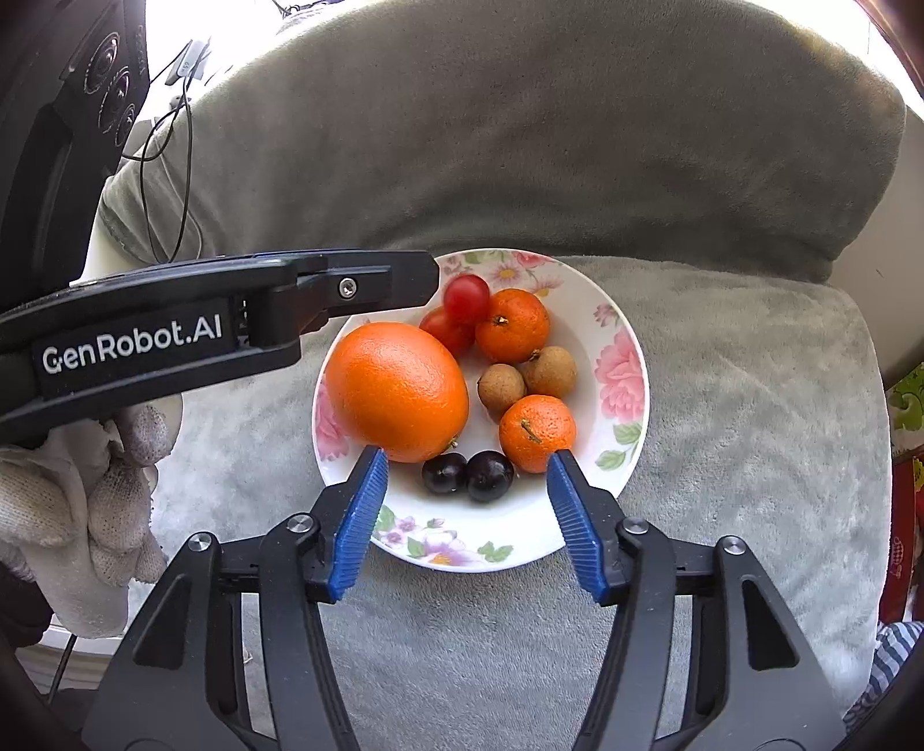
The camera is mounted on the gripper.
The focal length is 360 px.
(1) The red tomato seen at (466, 298) less wide than 2 inches? Return a boolean.
Solution: true
(2) Let me know the depth of the dark plum-like fruit seen at (444, 475). (in inches) Just the number.
Solution: 6.6
(3) Before the grasp: does the dark plum-like fruit seen at (444, 475) fit within a 2 inches grip aperture? Return a boolean.
Solution: true
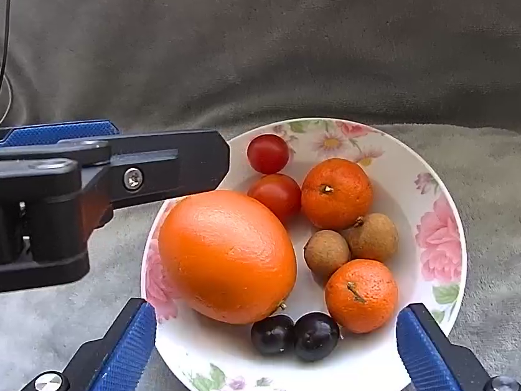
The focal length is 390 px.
(4) Let me know the depth of the red tomato seen at (269, 154). (in inches) Just the number.
Solution: 9.0
